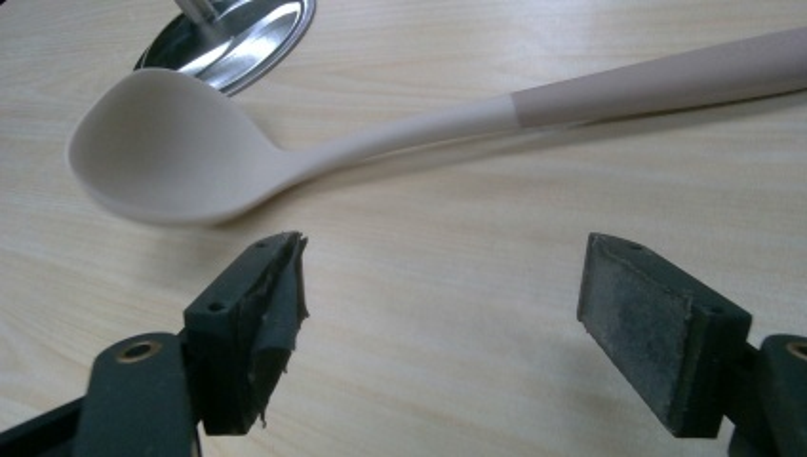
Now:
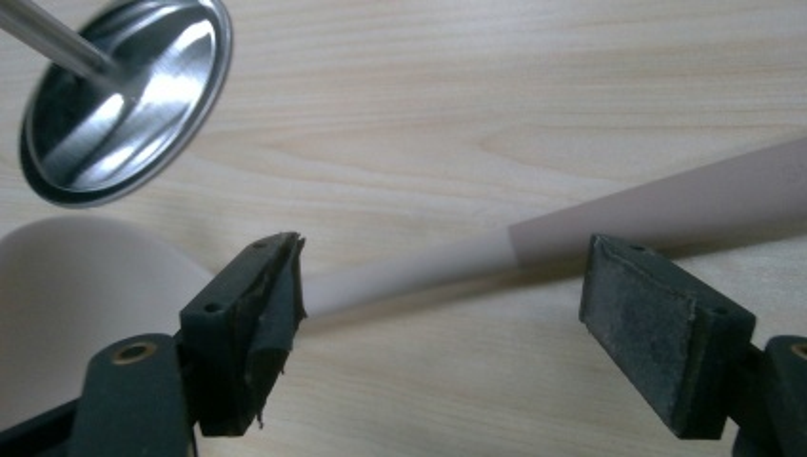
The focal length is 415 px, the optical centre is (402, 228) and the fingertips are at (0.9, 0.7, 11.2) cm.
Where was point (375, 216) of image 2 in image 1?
[407, 114]
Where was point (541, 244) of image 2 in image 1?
[538, 104]
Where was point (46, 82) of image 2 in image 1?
[168, 28]
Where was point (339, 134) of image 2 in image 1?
[388, 64]
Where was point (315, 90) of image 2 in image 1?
[374, 39]
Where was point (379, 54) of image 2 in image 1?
[429, 16]
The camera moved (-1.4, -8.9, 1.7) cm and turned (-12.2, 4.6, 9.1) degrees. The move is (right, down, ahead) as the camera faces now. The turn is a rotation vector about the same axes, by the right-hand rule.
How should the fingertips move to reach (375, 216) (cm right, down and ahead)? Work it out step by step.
Same point in image 1: (407, 114)
Lens distortion: small
With the camera's turn undone = (407, 114) rotated by (12.2, -4.6, -9.1) degrees = (345, 15)
Disparity in y = 15 - 216 = -201 px
Pixels from centre = 15 - 228 = -213 px
Depth = (focal length * move down - pixels from centre * move ahead) / disparity = (415 * (-8.9) - (-213) * 1.7) / (-201) = (-3693.5 - (-362.1)) / (-201) = -3331.4 / (-201) = 16.6 cm
Right of the camera = (x - centre x) * depth / focal length = (375 - 402) * 16.6 / 415 = -1.1 cm
Down from the camera = (y - centre y) * depth / focal length = (216 - 228) * 16.6 / 415 = -0.5 cm
Offset = (right, down, depth) - fingertips = (-1.1, -0.5, 16.6) - (0.9, 0.7, 11.2) = (-2.0, -1.2, 5.4) cm
Between the fingers? no
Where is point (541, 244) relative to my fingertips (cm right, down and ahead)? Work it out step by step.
Same point in image 1: (538, 104)
Lens distortion: small
With the camera's turn undone = (538, 104) rotated by (12.2, -4.6, -9.1) degrees = (483, -16)
Disparity in y = -16 - 244 = -260 px
Pixels from centre = -16 - 228 = -244 px
Depth = (focal length * move down - pixels from centre * move ahead) / disparity = (415 * (-8.9) - (-244) * 1.7) / (-260) = (-3693.5 - (-414.8)) / (-260) = -3278.7 / (-260) = 12.6 cm
Right of the camera = (x - centre x) * depth / focal length = (541 - 402) * 12.6 / 415 = 4.2 cm
Down from the camera = (y - centre y) * depth / focal length = (244 - 228) * 12.6 / 415 = 0.5 cm
Offset = (right, down, depth) - fingertips = (4.2, 0.5, 12.6) - (0.9, 0.7, 11.2) = (3.3, -0.2, 1.4) cm
Between the fingers? maybe
